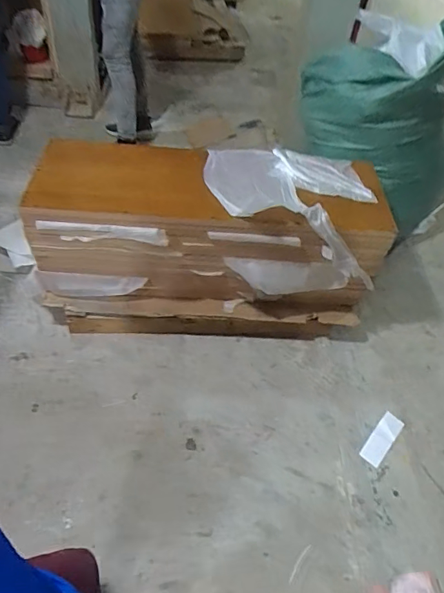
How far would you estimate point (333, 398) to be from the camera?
1637 millimetres

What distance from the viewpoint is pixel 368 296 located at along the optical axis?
210.5 centimetres

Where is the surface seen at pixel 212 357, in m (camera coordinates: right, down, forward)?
(-0.034, 0.222, 1.674)

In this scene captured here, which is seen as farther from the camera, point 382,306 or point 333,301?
point 382,306

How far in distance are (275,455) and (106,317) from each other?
74.1cm

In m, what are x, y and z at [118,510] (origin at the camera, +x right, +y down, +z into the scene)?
(-0.296, 0.611, 1.316)

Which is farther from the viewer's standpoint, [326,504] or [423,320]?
[423,320]

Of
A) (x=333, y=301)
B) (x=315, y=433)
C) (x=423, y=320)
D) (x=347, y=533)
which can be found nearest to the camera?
(x=347, y=533)

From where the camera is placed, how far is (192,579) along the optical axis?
1.242 m

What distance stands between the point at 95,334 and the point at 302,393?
77.4 centimetres

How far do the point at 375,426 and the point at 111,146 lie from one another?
4.247ft

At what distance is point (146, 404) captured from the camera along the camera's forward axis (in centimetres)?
152.6

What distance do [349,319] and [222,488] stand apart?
795mm

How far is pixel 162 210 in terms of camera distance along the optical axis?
56.34 inches

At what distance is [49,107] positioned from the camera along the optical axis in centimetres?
229.6

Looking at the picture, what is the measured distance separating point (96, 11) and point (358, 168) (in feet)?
3.870

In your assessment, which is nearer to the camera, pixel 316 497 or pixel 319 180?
pixel 316 497

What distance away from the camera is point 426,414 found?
1.667 m

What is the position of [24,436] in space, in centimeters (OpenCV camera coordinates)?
(-59.1, 42.1, 138.0)

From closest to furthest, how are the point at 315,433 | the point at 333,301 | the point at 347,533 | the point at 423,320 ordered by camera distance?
the point at 347,533 → the point at 315,433 → the point at 333,301 → the point at 423,320

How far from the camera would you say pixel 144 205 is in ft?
4.629

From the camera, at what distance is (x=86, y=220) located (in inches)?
53.74

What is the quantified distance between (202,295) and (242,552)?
2.726 feet
